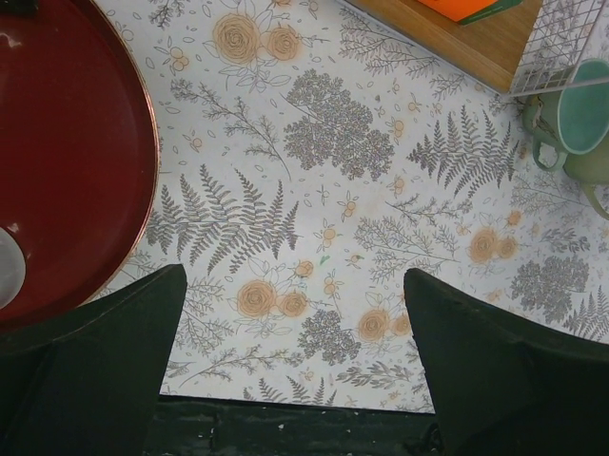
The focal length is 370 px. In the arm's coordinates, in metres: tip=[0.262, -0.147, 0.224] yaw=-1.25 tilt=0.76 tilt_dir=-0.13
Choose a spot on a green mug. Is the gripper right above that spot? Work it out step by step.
Green mug: pixel (567, 119)
Going straight down, the gripper lands at: (208, 207)
Error right in the image ≈ 0.401 m
Error up in the image ≈ 0.089 m
Image right, in the arm's axes = (cos(yaw), sin(yaw)) = (cos(-1.25), sin(-1.25)) = (0.315, -0.949)
Image up, in the arm's axes = (-sin(yaw), cos(yaw)) = (0.949, 0.315)
Move = error right × image right + error up × image up = 0.401 × (0.315, -0.949) + 0.089 × (0.949, 0.315) = (0.211, -0.353) m
Target = tip + move = (0.262, -0.147) + (0.211, -0.353) = (0.473, -0.500) m
Length of the move = √(0.211² + (-0.353)²) = 0.411 m
Lined up (within 0.02 m)? 0.411 ≥ 0.02, so no
